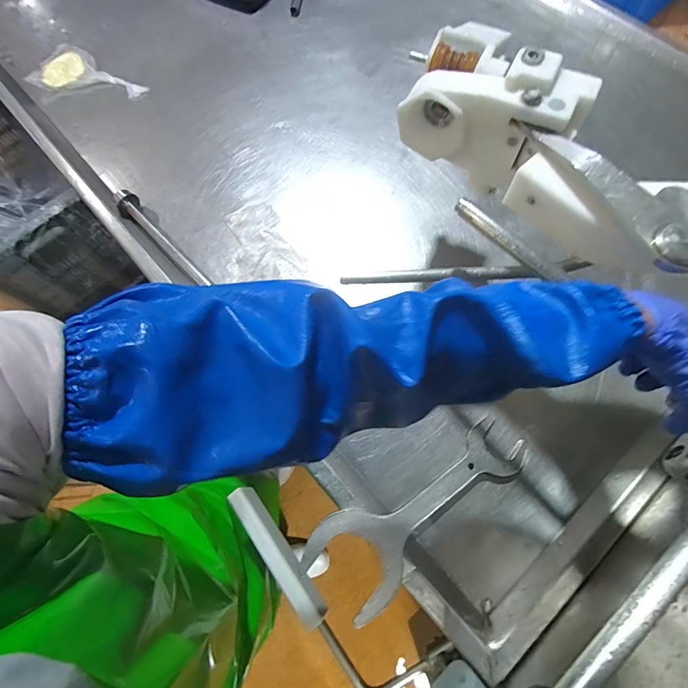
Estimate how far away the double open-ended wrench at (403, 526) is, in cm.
55.1
